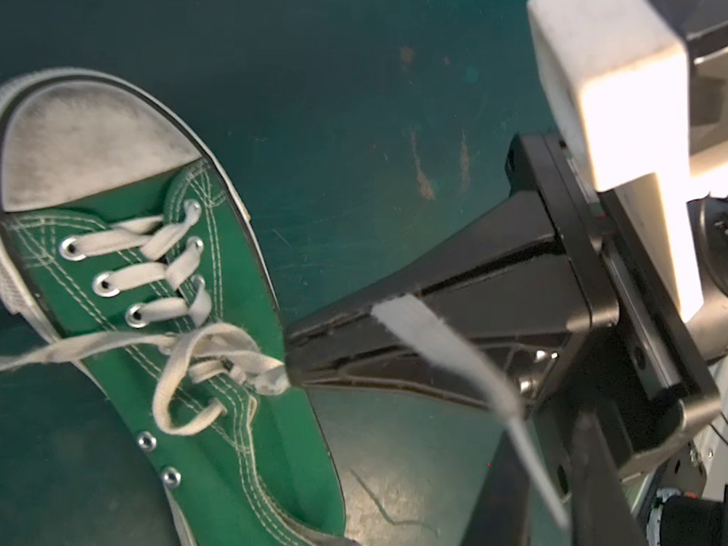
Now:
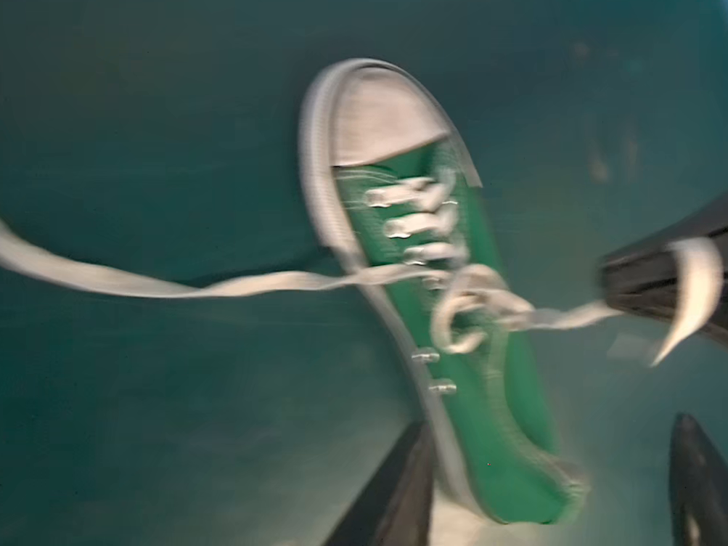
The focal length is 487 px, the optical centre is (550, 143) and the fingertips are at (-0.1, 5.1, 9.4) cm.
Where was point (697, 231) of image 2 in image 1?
[410, 288]
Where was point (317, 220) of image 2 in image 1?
out of view
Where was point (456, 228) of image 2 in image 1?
[197, 276]
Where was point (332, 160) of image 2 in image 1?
[0, 205]
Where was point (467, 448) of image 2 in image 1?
[202, 545]
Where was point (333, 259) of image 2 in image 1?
[25, 328]
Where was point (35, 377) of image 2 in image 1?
out of view
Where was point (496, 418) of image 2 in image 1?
[249, 502]
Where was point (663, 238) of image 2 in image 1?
[368, 297]
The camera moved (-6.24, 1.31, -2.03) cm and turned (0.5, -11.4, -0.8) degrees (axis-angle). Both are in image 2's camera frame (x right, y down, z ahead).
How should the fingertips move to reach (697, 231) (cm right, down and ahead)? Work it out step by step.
Same point in image 1: (410, 288)
Lens distortion: small
Without the rotation = (410, 288) rotated by (-0.5, 11.4, 0.8) degrees = (508, 286)
Parallax in x = 508 - 697 = -189 px
Pixels from centre = 508 - 550 = -42 px
Depth = (focal length × move right - pixels from centre × move ahead) / parallax = (487 × (-6.24) - (-42) × (-2.03)) / (-189) = (-3038.88 - 85.26) / (-189) = -3124.14 / (-189) = 16.5 cm
Right of the camera ≈ 5.0 cm
Down from the camera ≈ 2.8 cm
Offset = (right, down, depth) - fingertips = (5.0, 2.8, 16.5) - (-0.1, 5.1, 9.4) = (5.1, -2.3, 7.1) cm
If I closed now, would that point be between the fingertips? no
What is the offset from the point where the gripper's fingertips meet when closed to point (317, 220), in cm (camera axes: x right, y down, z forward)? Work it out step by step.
Same point in image 1: out of view, so can't triangulate
Depth ≈ 25.2 cm
Right of the camera ≈ -12.0 cm
Down from the camera ≈ 3.7 cm
Offset = (right, down, depth) - fingertips = (-12.0, 3.7, 25.2) - (-0.1, 5.1, 9.4) = (-11.9, -1.4, 15.8) cm
If I closed now, would that point be between the fingertips? no
